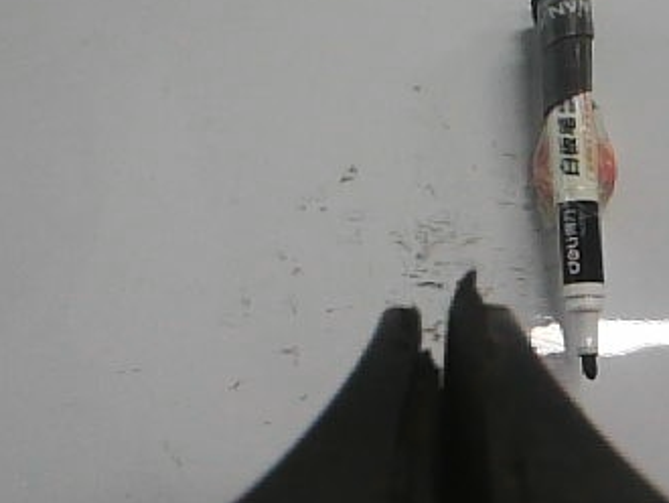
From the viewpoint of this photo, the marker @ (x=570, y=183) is 0.329 m away.
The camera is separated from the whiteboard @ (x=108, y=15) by 0.386 m.
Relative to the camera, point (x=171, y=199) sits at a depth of 0.373 m.
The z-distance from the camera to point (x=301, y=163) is 0.369 m.
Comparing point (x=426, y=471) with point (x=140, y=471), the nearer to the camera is point (x=426, y=471).
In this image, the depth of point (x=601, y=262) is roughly 0.327 m.
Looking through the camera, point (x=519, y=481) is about 0.078 m away.
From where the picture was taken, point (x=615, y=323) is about 0.346 m away.
